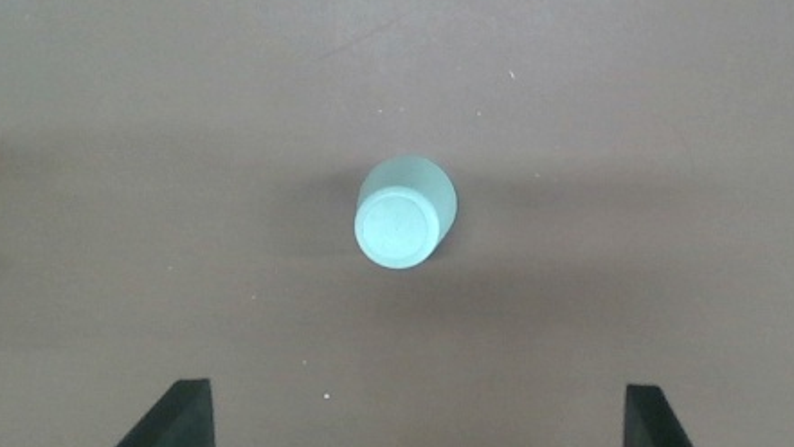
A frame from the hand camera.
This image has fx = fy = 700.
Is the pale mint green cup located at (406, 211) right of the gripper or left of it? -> left
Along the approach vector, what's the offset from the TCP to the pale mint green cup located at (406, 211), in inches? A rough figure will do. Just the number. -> 12
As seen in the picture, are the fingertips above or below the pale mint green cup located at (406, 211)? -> below
